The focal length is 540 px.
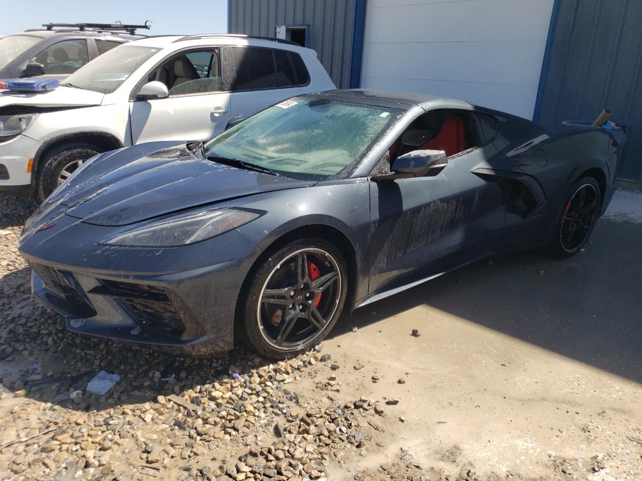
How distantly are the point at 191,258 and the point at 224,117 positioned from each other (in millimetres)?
3764

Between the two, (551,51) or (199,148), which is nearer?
(199,148)

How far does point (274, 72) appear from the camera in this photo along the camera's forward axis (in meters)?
6.55

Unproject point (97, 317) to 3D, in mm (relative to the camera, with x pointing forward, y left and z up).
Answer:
(2698, 1108, -382)

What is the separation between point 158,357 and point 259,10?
11.8 meters

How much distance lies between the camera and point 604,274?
4.67m

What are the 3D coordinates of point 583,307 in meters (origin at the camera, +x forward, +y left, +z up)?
(4.05, -1.95, -0.50)

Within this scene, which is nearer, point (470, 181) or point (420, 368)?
point (420, 368)

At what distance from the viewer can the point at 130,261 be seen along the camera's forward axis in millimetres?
2558

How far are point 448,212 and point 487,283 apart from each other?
3.44 ft

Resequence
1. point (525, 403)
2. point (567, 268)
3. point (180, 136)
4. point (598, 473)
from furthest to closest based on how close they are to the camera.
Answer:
point (180, 136) → point (567, 268) → point (525, 403) → point (598, 473)

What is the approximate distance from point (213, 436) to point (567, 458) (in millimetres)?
1606

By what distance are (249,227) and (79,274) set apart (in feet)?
2.80

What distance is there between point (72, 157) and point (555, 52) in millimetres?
6400

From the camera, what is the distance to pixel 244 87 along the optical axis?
6236 millimetres

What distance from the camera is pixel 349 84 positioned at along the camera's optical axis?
35.2 feet

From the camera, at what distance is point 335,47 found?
10965 mm

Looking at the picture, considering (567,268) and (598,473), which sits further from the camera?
(567,268)

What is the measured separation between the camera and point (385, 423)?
8.66ft

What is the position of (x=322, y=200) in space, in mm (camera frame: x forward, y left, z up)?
(2970, -10, 221)

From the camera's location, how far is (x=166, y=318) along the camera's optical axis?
2659mm

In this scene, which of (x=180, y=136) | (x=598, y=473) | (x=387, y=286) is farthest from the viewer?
(x=180, y=136)

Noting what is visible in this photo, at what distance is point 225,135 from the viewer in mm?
4011
